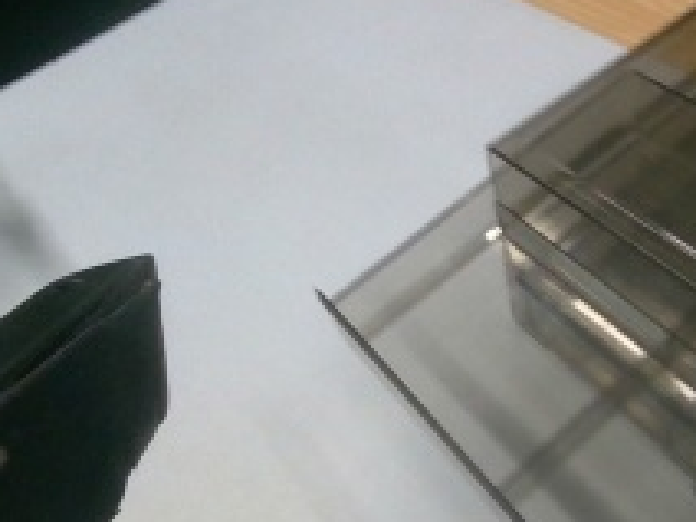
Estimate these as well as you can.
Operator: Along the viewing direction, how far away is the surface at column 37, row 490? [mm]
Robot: 69 millimeters
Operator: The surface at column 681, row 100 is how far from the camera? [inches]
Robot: 10.2 inches
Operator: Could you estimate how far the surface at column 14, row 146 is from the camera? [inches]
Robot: 19.3 inches
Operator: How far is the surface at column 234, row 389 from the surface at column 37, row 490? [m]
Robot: 0.259 meters
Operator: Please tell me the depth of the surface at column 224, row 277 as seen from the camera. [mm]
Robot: 369 millimeters
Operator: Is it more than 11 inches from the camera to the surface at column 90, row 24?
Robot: Yes
